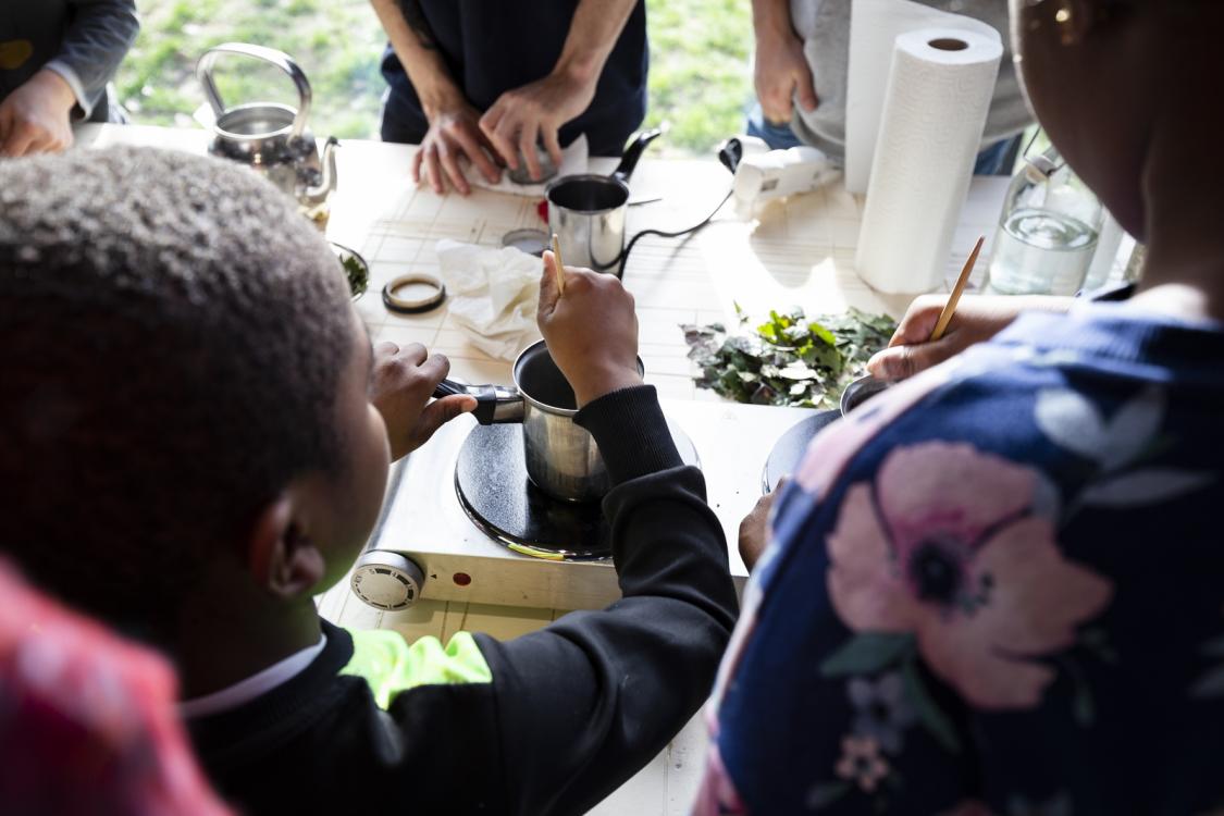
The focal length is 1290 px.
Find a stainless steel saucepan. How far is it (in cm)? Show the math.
Position in the image: (544, 425)
Edges: (450, 380), (600, 497)
Apparent size = √((600 - 450)² + (497 - 380)²) = 190 px
True size ≈ 14.4 cm
Distance = focal length × true size / apparent size = 1290 × 14.4 / 190 = 97.8 cm
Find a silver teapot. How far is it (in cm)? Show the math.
Position in the image: (271, 130)
Edges: (209, 49), (324, 200)
Apparent size = √((324 - 209)² + (200 - 49)²) = 190 px
True size ≈ 19.7 cm
Distance = focal length × true size / apparent size = 1290 × 19.7 / 190 = 133.8 cm
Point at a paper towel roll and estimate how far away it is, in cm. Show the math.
Position in the image: (924, 156)
Edges: (892, 293), (953, 28)
Apparent size = √((953 - 892)² + (293 - 28)²) = 272 px
True size ≈ 25.6 cm
Distance = focal length × true size / apparent size = 1290 × 25.6 / 272 = 121.4 cm
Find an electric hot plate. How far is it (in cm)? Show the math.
Position in the image: (527, 502)
Edges: (456, 478), (697, 465)
Apparent size = √((697 - 456)² + (478 - 465)²) = 241 px
True size ≈ 18.6 cm
Distance = focal length × true size / apparent size = 1290 × 18.6 / 241 = 99.6 cm
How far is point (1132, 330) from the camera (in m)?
0.61
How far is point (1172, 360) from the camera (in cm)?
59.9
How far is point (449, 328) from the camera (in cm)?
121.9
